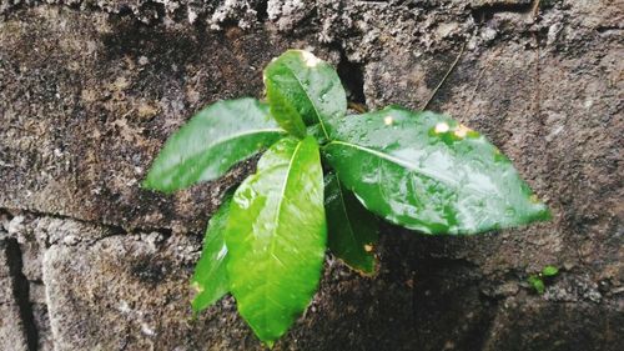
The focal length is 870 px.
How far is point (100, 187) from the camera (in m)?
0.566
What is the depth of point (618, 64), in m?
0.486
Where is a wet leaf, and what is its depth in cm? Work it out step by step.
Location: (429, 174)
Opposite edges: (332, 139), (547, 214)
Apparent size = √((547 − 332)² + (214 − 139)²) = 228 px
True size ≈ 11.5 cm
Distance from the camera = focal length × true size ÷ apparent size = 870 × 11.5 ÷ 228 = 43.9 cm
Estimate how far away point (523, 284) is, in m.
0.537
